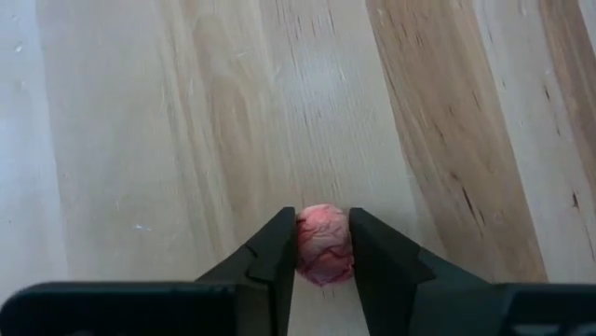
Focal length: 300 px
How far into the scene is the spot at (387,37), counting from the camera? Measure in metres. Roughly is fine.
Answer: about 0.12m
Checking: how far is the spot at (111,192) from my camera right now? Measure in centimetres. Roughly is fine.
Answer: about 11cm
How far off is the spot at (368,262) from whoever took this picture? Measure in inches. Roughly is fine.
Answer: about 3in
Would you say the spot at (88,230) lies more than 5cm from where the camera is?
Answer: yes
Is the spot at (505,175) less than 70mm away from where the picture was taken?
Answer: no
